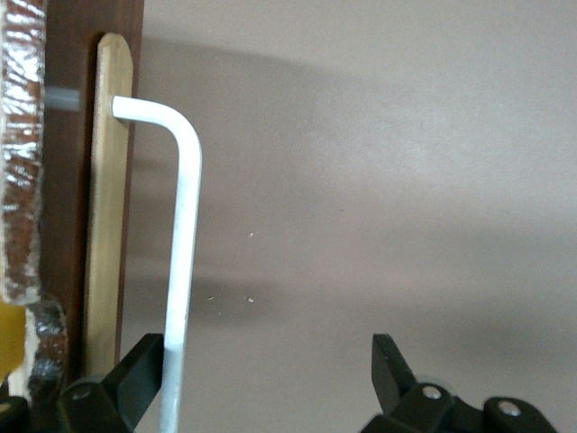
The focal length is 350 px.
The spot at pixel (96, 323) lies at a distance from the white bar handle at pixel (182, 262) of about 40 millimetres.
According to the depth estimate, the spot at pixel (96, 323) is 131 millimetres from the camera.
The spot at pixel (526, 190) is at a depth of 299 millimetres.
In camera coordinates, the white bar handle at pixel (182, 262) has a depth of 132 millimetres.
